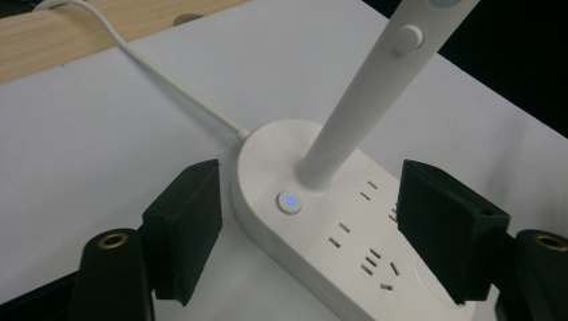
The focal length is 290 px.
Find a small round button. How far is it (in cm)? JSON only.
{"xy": [288, 201], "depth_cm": 17.8}
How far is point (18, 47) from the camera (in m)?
0.250
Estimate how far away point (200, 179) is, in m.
0.084
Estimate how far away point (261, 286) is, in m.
0.178
